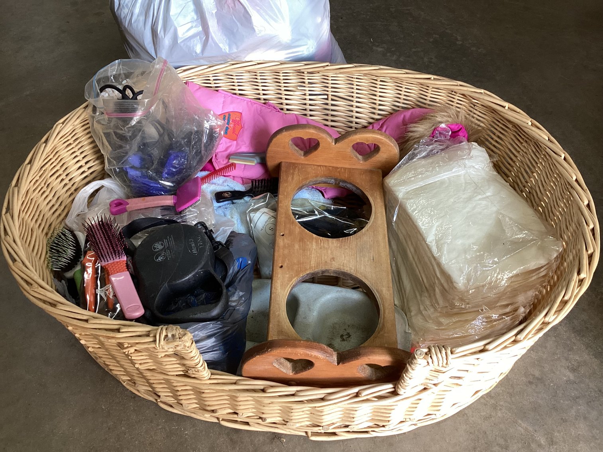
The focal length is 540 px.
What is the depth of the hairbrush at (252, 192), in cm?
116.9
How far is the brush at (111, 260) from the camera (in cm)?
90.0
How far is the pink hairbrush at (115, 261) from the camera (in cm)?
90.0
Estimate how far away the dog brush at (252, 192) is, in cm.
116.9
